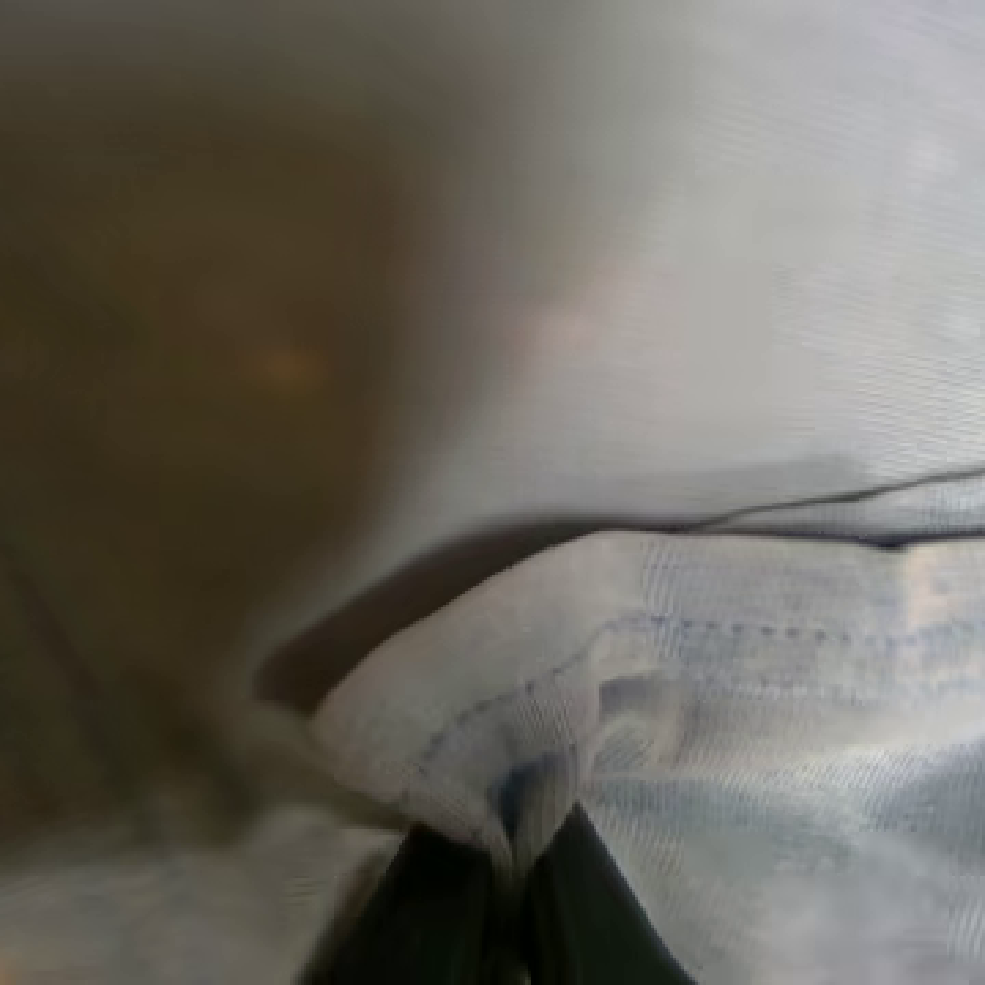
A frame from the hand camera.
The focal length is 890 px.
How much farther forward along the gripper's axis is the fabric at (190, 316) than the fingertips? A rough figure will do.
Depth-wise, along the approach, the fabric at (190, 316) lies in front of the fingers by 0.01 m.
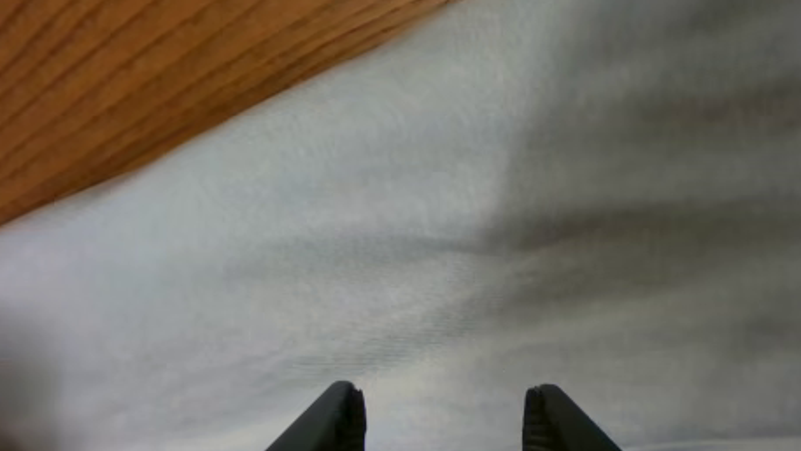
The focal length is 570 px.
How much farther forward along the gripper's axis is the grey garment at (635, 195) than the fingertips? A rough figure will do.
Depth-wise, along the approach, the grey garment at (635, 195) lies in front of the fingers by 0.06 m.
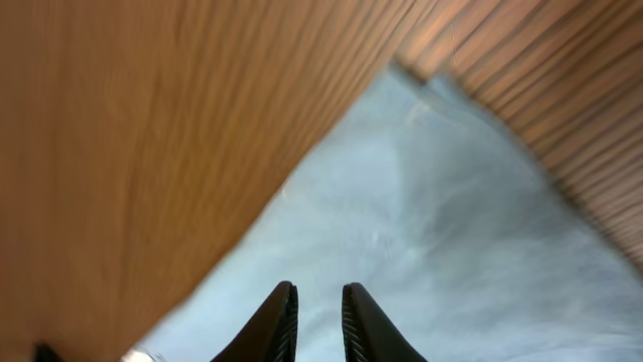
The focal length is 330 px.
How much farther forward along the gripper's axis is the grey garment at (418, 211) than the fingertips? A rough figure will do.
Depth-wise, along the approach, the grey garment at (418, 211) lies in front of the fingers by 0.07 m.
